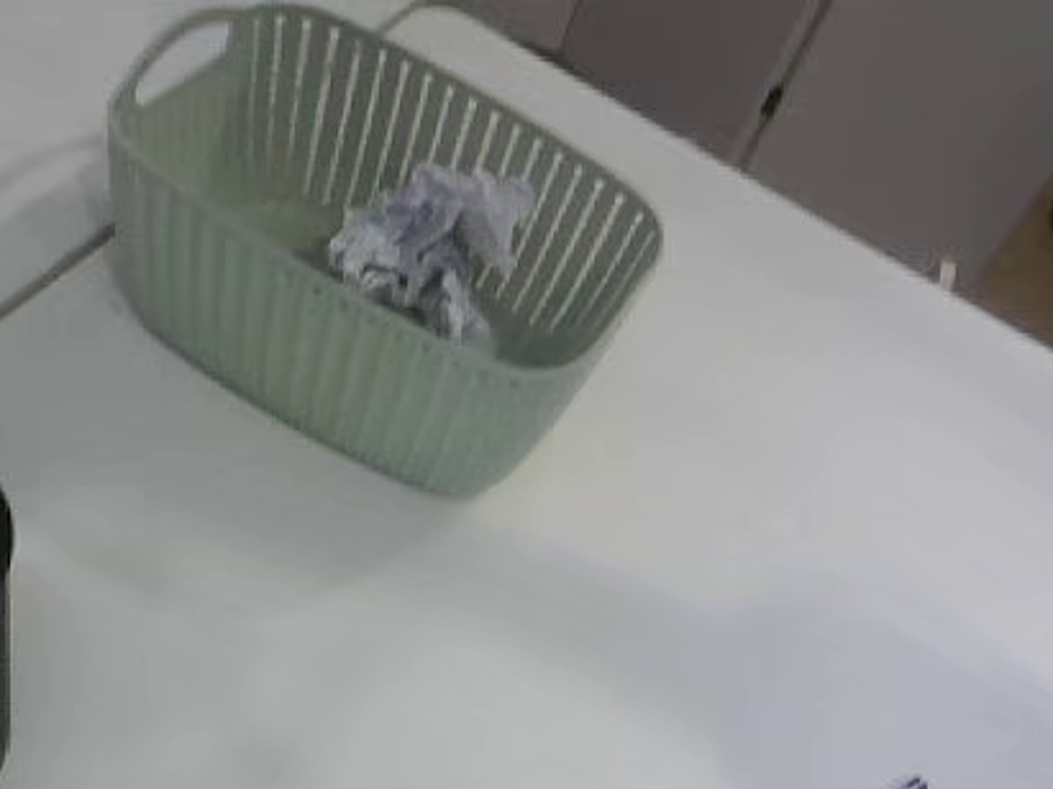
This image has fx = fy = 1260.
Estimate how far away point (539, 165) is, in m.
0.571
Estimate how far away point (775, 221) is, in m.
0.759
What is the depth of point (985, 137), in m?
1.807
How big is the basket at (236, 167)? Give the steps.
Real size: about 20.6 cm
Opposite edges: (115, 96), (585, 378)
Size in the image = sqrt((585 - 115)^2 + (378 - 96)^2) = 548 px
